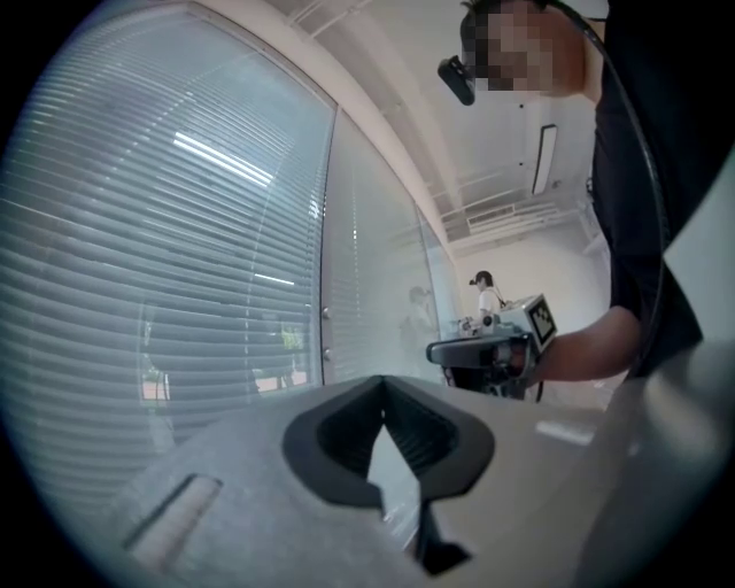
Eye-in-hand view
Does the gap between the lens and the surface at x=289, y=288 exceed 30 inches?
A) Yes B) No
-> B) No
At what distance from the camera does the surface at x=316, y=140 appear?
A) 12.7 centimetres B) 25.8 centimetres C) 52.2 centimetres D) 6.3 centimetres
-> C) 52.2 centimetres
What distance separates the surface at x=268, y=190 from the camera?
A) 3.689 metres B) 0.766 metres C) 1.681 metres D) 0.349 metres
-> D) 0.349 metres
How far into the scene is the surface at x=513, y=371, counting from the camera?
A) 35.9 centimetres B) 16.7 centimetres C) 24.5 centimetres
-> B) 16.7 centimetres
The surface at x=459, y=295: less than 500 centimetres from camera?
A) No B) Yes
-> B) Yes
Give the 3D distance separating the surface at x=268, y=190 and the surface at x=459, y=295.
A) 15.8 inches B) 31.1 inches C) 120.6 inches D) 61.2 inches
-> C) 120.6 inches
